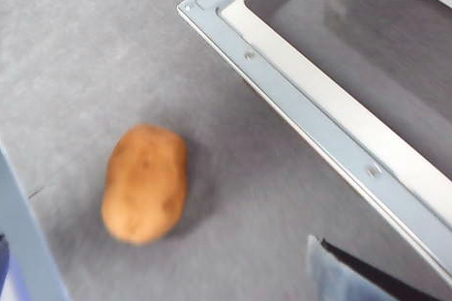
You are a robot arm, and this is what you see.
The potato is on the left or the right of the end effector? Format: JSON
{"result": "left"}
how far ahead along the gripper direction is the potato
(Unit: centimetres) Format: JSON
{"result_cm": 15.8}
